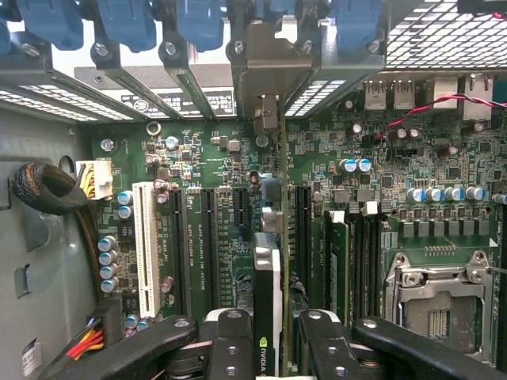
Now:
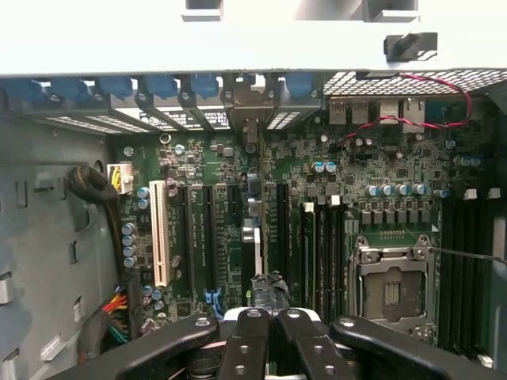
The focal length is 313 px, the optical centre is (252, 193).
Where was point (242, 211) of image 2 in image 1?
[250, 221]
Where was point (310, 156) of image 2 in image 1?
[337, 151]
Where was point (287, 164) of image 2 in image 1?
[309, 161]
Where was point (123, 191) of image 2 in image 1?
[97, 195]
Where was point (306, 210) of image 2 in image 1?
[335, 220]
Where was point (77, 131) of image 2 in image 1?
[32, 116]
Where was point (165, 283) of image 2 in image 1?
[153, 313]
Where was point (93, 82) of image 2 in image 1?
[22, 25]
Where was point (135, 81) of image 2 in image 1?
[89, 23]
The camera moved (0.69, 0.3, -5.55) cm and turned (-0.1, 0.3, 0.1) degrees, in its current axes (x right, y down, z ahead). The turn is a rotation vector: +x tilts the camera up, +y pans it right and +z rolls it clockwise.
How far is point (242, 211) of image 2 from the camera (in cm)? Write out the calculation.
Match in image 1: (250, 221)
Lens distortion: small
With the camera's turn undone = (250, 221) rotated by (0.1, -0.3, -0.1) degrees = (248, 220)
Shift in y = 220 - 211 = 9 px, too small to triangulate
Depth by eye ≈ 26.3 cm
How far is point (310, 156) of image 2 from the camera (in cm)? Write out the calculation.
Match in image 1: (337, 151)
Lens distortion: small
With the camera's turn undone = (337, 151) rotated by (0.1, -0.3, -0.1) degrees = (335, 150)
Shift in x = 335 - 310 = 25 px
Pixels from centre = 335 - 252 = 83 px
Depth = (focal length * move right - pixels from centre * move ahead) / shift = (313 * 0.69 - 83 * (-5.55)) / 25 = (215.97 - (-460.65)) / 25 = 676.62 / 25 = 27.1 cm
